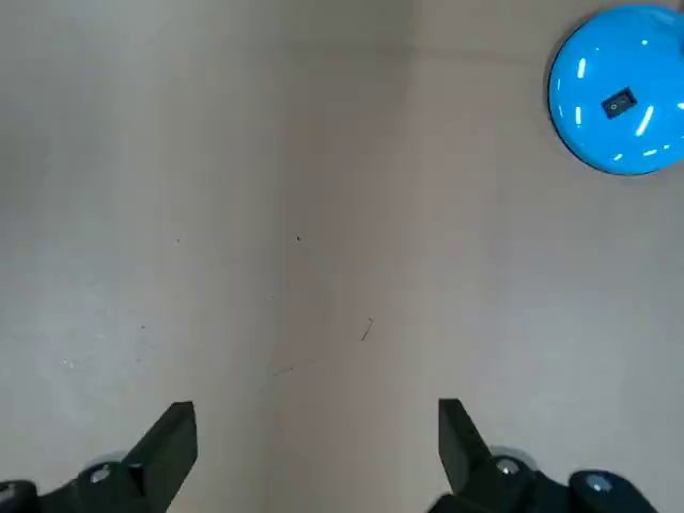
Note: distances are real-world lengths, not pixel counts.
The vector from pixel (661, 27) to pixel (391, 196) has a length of 24.3 centimeters.
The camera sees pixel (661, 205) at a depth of 35.0 centimeters.
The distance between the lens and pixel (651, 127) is 32.5 centimeters.
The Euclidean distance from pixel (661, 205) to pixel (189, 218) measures 40.2 centimeters.
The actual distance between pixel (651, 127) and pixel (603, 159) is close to 4.1 centimeters.
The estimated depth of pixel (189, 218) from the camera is 35.1 centimeters.
